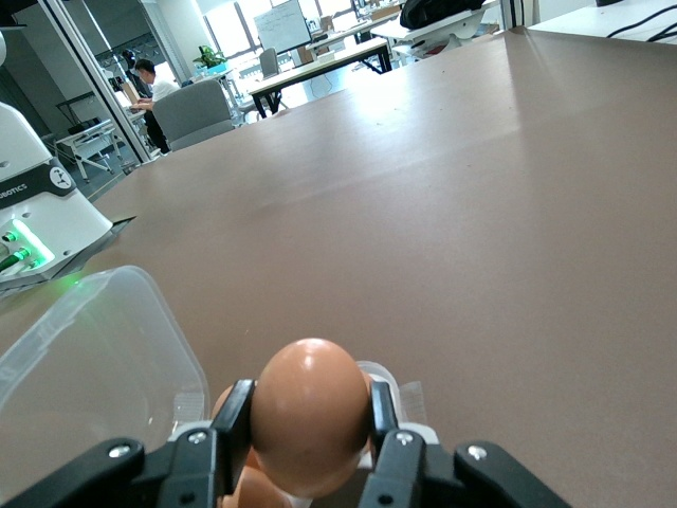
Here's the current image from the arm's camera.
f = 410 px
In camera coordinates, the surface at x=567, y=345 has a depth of twenty-three centimetres.
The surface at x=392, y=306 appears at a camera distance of thirty-one centimetres.
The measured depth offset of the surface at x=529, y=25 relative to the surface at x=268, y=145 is twenty centimetres.
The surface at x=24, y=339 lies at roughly fourteen centimetres from the camera.
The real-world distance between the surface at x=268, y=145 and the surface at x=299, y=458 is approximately eighty-seven centimetres.
